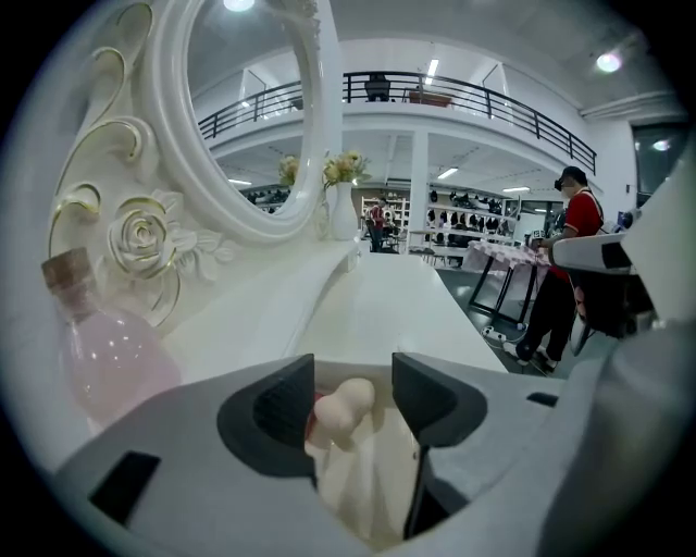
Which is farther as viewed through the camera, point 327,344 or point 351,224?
point 351,224

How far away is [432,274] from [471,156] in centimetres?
375.4

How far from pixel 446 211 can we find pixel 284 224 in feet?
11.170

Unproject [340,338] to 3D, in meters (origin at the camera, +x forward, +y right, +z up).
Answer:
(0.258, -0.014, -0.104)

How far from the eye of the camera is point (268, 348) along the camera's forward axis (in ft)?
0.394

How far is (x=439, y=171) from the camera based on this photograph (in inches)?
133.95

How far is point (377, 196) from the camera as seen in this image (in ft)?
13.141

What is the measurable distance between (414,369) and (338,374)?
105 millimetres

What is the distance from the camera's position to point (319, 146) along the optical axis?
1.444 feet

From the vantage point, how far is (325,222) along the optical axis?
54.1cm

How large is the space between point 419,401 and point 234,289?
0.237 m

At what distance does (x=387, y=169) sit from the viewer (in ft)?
12.144

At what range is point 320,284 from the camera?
0.808 ft

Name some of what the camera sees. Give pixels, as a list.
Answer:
- pink round bottle [110,366]

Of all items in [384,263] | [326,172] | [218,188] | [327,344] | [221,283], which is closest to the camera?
[218,188]

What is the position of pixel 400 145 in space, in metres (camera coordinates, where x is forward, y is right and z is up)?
(2.603, 0.988, 2.510)

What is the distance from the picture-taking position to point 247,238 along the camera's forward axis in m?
0.219

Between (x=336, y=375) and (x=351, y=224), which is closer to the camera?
(x=336, y=375)
